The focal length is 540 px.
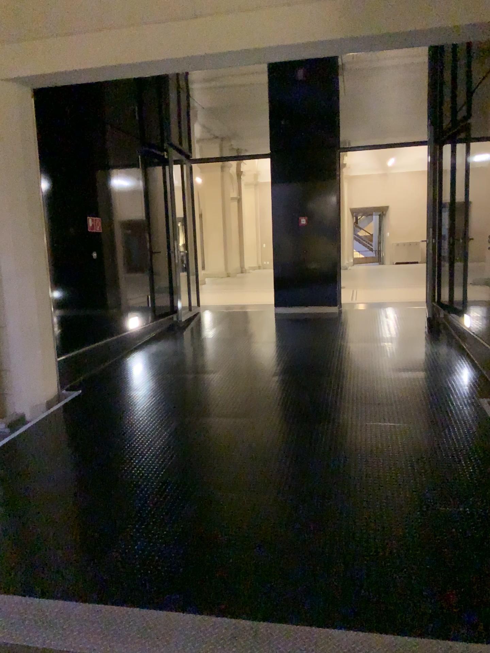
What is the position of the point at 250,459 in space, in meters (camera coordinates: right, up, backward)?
(0.04, -0.92, -3.58)

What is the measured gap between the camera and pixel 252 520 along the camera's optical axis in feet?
9.36

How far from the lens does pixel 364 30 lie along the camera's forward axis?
395cm

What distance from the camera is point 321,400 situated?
451 centimetres

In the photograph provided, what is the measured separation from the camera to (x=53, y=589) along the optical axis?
2408 mm

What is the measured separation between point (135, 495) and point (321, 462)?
3.86 feet

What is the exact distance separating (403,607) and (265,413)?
7.37ft

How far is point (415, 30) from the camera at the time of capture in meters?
3.90

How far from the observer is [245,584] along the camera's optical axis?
234 cm

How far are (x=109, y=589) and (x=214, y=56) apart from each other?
3751 millimetres

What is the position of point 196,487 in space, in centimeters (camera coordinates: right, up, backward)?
(-28, -100, -322)

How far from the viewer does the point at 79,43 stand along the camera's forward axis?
169 inches

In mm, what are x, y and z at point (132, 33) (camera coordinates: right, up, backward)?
(-879, 2263, -4293)

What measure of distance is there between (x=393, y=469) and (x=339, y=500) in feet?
1.62

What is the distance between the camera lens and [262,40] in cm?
412

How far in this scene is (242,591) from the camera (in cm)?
230

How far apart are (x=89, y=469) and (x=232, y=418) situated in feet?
3.86
